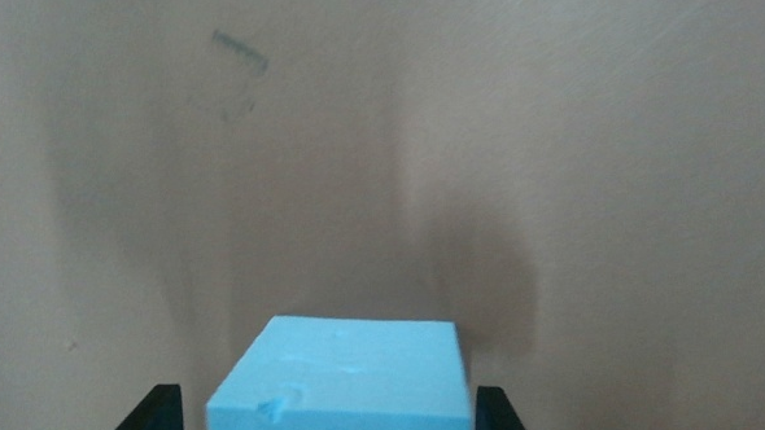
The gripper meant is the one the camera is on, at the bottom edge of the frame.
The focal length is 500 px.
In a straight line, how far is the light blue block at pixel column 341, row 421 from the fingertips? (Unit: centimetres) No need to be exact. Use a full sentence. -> The gap between the jaw tips and the light blue block at pixel column 341, row 421 is about 6 cm.
